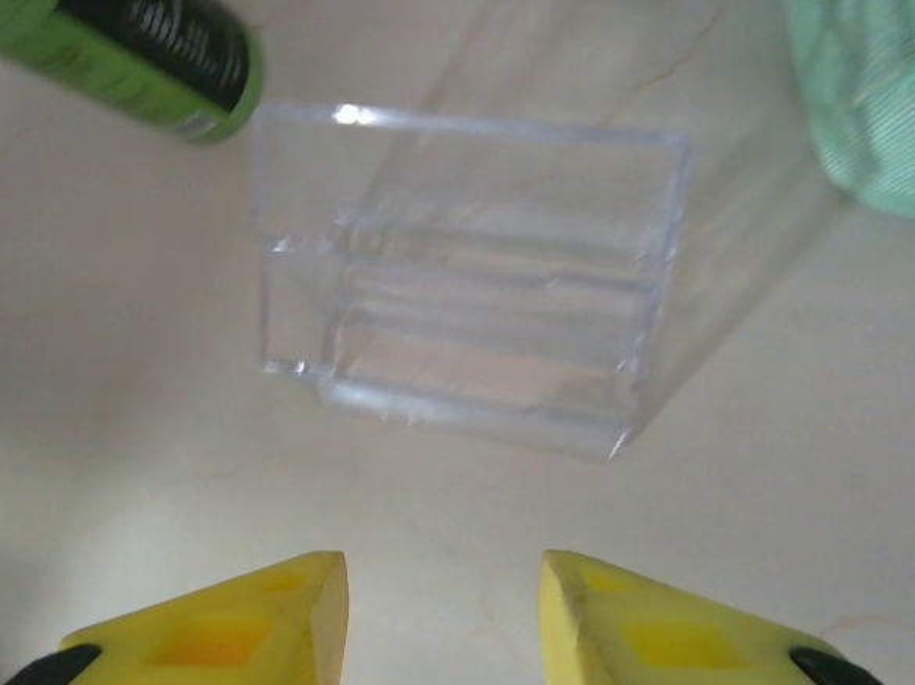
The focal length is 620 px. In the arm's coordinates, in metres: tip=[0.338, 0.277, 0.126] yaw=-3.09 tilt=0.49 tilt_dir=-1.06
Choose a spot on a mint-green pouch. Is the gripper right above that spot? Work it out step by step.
Mint-green pouch: pixel (868, 97)
Where the gripper would land: (520, 456)
Offset right in the image ≈ 0.083 m
Offset up in the image ≈ 0.092 m
Image right, in the arm's axes = (cos(yaw), sin(yaw)) = (cos(-3.09), sin(-3.09)) = (-0.999, -0.052)
Image up, in the arm's axes = (-sin(yaw), cos(yaw)) = (0.052, -0.999)
Move = offset right × image right + offset up × image up = 0.083 × (-0.999, -0.052) + 0.092 × (0.052, -0.999) = (-0.078, -0.096) m
New position = tip + move = (0.338, 0.277) + (-0.078, -0.096) = (0.260, 0.181) m
Length of the move = √((-0.078)² + (-0.096)²) = 0.124 m
Lined up (within 0.02 m)? 0.124 ≥ 0.02, so no
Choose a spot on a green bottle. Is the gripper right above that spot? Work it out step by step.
Green bottle: pixel (141, 50)
Where the gripper would land: (520, 456)
Offset right in the image ≈ -0.096 m
Offset up in the image ≈ 0.116 m
Image right, in the arm's axes = (cos(yaw), sin(yaw)) = (cos(-3.09), sin(-3.09)) = (-0.999, -0.052)
Image up, in the arm's axes = (-sin(yaw), cos(yaw)) = (0.052, -0.999)
Move = offset right × image right + offset up × image up = -0.096 × (-0.999, -0.052) + 0.116 × (0.052, -0.999) = (0.102, -0.111) m
New position = tip + move = (0.338, 0.277) + (0.102, -0.111) = (0.440, 0.166) m
Length of the move = √(0.102² + (-0.111)²) = 0.151 m
Lined up (within 0.02 m)? 0.151 ≥ 0.02, so no
